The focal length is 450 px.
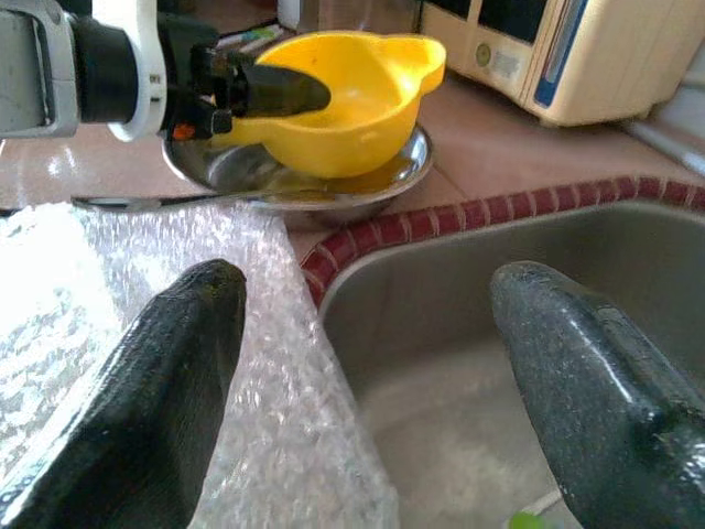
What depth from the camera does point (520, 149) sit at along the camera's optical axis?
35.3cm

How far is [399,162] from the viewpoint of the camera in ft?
0.890

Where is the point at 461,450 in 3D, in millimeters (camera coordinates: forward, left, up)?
(327, -83, -148)

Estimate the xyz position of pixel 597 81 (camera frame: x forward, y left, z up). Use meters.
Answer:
(0.327, -0.186, 0.131)

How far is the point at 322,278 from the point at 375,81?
5.81 inches

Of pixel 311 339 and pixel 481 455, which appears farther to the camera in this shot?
pixel 481 455

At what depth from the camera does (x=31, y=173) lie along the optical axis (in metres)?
0.290

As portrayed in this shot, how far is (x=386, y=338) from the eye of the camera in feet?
1.024

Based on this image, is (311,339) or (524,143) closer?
(311,339)

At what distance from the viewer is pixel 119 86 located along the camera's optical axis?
20.2cm

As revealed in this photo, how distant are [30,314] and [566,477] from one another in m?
0.180

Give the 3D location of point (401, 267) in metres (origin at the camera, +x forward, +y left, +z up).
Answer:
(0.275, -0.032, -0.007)

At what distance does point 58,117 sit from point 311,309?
0.140 meters

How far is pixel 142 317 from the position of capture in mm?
70

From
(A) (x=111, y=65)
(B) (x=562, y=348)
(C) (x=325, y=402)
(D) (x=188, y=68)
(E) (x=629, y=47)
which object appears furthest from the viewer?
(E) (x=629, y=47)

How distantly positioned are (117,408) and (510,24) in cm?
39.9

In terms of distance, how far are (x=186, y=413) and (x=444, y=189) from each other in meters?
0.264

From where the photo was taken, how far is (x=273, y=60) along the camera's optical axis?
0.920ft

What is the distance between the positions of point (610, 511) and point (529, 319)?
3.2 cm

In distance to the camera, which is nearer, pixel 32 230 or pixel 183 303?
pixel 183 303

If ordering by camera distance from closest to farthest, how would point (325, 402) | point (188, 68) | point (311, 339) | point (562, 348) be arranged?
point (562, 348)
point (325, 402)
point (311, 339)
point (188, 68)

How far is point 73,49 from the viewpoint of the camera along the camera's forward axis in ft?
0.620

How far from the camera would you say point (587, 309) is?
0.232ft
